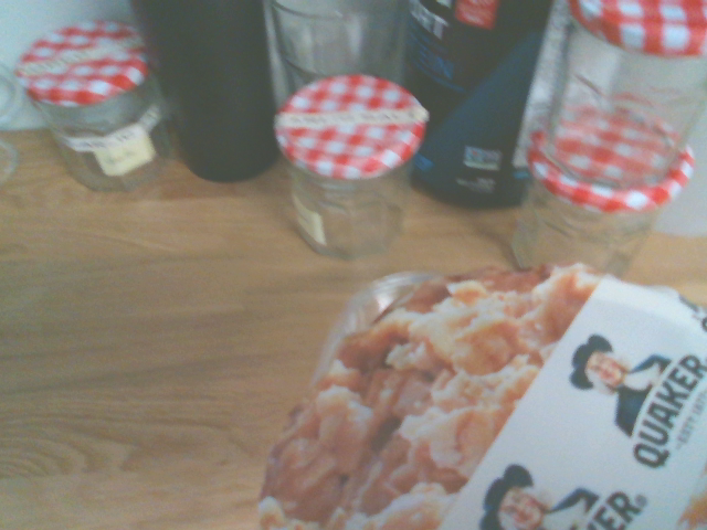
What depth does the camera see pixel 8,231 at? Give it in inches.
18.1 in
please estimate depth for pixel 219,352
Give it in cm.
39.4 cm
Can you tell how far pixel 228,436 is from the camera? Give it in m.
0.361 m
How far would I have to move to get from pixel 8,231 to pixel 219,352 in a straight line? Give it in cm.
18.5 cm
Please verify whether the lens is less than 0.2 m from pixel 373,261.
no
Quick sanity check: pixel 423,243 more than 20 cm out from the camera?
yes
